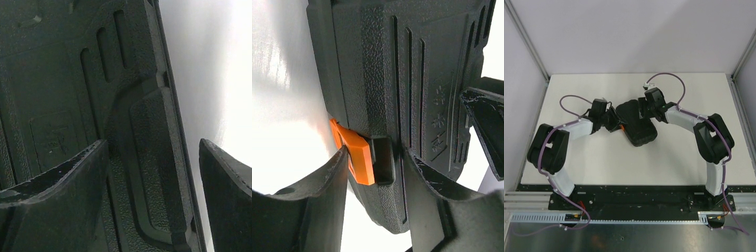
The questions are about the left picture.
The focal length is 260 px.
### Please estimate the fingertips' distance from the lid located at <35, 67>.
3 inches

